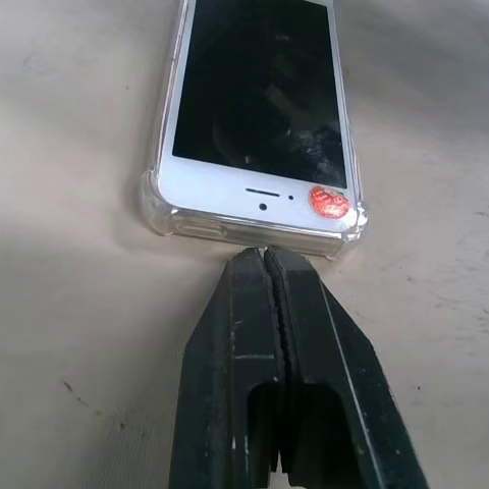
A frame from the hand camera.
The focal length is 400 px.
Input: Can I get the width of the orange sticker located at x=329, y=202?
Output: 0.011 m wide.
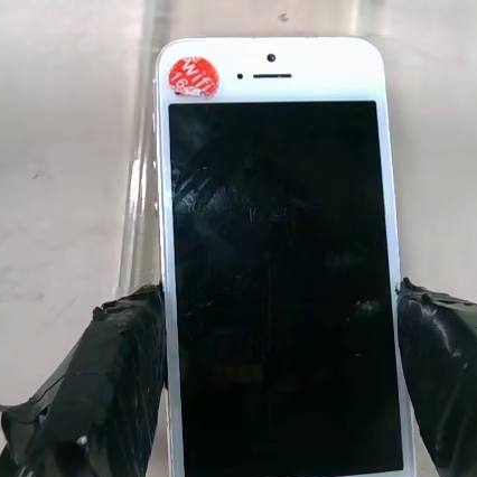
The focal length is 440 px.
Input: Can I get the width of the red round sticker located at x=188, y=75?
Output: 0.011 m wide.
